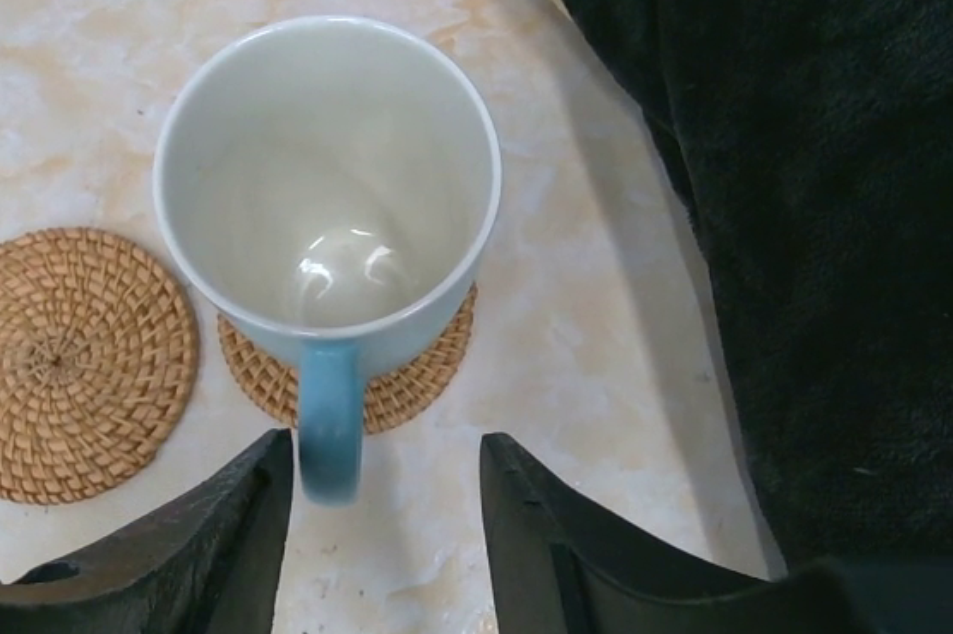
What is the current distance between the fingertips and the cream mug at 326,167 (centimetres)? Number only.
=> 10.4
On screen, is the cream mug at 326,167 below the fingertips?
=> no
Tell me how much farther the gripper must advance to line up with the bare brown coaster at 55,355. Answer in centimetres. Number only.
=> 8.1
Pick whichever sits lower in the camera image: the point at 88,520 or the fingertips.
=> the point at 88,520
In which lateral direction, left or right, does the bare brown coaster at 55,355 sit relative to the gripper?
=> left
